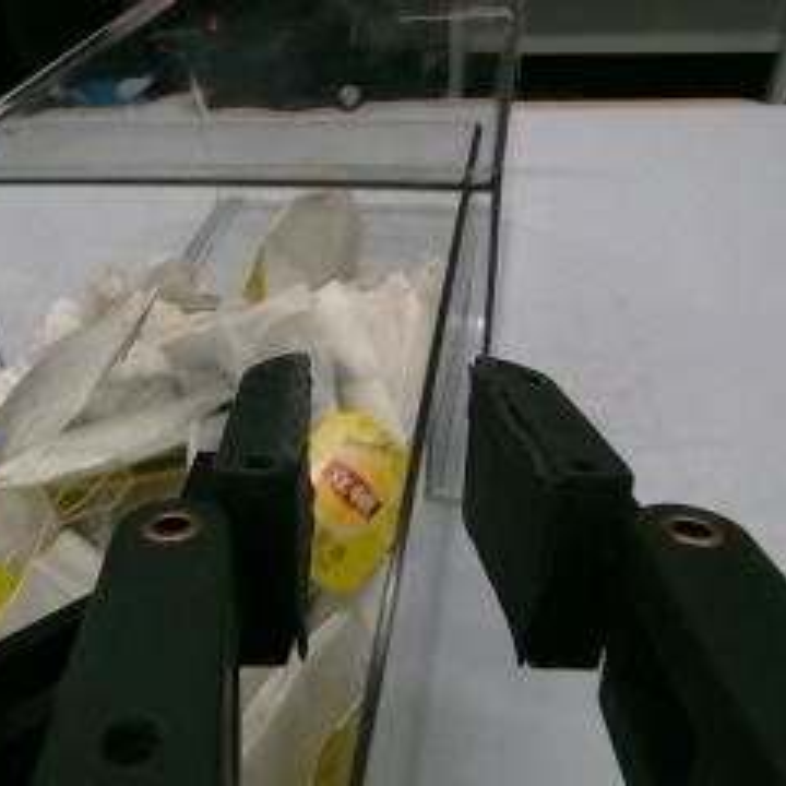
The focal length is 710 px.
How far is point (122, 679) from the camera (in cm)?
5.1
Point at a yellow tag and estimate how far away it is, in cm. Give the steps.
Location: (355, 450)
Edges: (360, 414), (360, 581)
Size in the image = 581 − 414 = 167 px
Actual size ≈ 3.5 cm
Distance from the camera = focal length × actual size ÷ size in the image = 710 × 3.5 ÷ 167 = 14.9 cm
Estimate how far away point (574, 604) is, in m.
0.073
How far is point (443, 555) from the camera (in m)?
0.213
